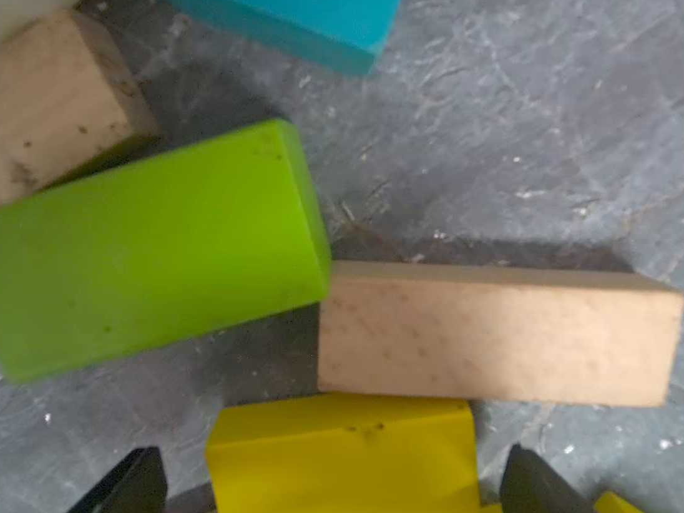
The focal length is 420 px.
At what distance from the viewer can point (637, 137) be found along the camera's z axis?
0.091 meters

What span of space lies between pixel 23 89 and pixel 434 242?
3.43 inches

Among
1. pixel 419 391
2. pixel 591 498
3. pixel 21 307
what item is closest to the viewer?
pixel 21 307

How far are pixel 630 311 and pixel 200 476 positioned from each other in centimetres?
10.7

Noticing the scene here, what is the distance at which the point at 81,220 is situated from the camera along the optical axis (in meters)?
0.067

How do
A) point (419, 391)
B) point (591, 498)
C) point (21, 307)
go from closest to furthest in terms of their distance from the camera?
point (21, 307) < point (419, 391) < point (591, 498)

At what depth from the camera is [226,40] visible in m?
0.086

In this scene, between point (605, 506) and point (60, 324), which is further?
point (605, 506)

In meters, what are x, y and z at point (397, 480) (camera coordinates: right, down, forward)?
(0.012, 0.045, 0.094)

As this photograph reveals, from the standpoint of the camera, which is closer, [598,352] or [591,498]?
[598,352]

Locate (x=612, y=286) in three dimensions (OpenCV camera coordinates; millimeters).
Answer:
(56, 5, 89)

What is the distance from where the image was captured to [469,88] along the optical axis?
0.289ft

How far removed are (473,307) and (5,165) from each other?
0.096 metres

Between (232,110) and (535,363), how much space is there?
3.17 inches

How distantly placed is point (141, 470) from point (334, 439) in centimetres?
4.1

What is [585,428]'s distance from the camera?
10.8 cm

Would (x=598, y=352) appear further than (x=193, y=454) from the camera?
No

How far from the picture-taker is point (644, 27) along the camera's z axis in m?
0.086

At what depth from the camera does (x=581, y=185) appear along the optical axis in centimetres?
9.4

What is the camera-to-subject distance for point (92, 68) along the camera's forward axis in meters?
0.074

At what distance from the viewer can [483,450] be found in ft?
0.356

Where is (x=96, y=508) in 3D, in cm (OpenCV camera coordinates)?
(-4.4, 4.2, 7.4)

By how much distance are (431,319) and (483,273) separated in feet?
0.053
